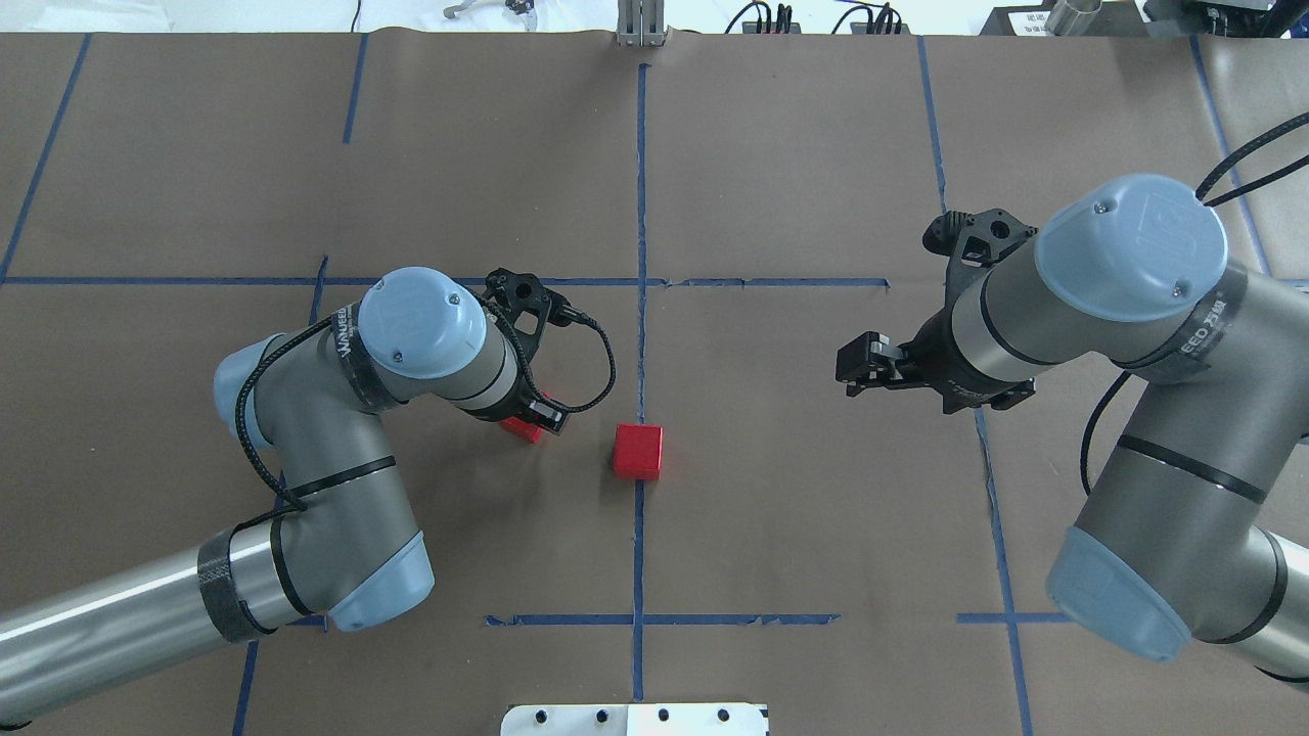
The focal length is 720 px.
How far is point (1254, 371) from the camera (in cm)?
37.5
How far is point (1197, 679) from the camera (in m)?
0.741
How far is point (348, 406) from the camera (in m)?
0.513
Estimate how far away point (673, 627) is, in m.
0.757
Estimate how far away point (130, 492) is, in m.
0.794
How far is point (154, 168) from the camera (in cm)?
94.5
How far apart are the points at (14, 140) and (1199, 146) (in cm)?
161.5
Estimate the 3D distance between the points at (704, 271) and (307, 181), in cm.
53.6
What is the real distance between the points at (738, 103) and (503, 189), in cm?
34.7
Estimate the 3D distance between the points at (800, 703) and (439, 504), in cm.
43.8
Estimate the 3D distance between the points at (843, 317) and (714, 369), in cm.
17.6
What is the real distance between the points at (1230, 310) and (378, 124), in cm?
95.6
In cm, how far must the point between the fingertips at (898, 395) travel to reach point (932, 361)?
14.4
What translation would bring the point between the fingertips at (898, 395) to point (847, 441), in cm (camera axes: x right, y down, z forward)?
-0.5, 5.9, 16.2
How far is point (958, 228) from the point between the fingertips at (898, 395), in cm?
18.6
